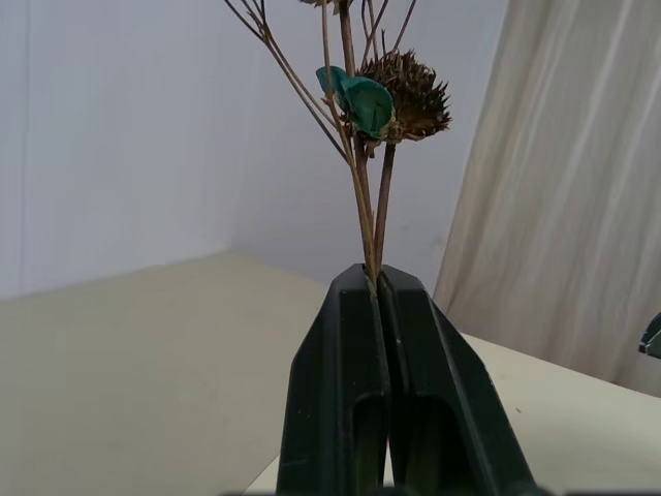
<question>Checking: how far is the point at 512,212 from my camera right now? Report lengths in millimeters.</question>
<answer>1083 millimeters</answer>
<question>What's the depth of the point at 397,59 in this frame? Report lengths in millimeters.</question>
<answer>103 millimeters</answer>
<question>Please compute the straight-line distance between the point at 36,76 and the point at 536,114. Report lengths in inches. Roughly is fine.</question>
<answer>41 inches</answer>
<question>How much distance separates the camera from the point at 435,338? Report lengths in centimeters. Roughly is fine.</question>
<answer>7 centimeters</answer>
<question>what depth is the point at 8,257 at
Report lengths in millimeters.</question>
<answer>494 millimeters</answer>
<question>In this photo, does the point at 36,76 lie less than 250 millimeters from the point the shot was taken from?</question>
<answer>no</answer>
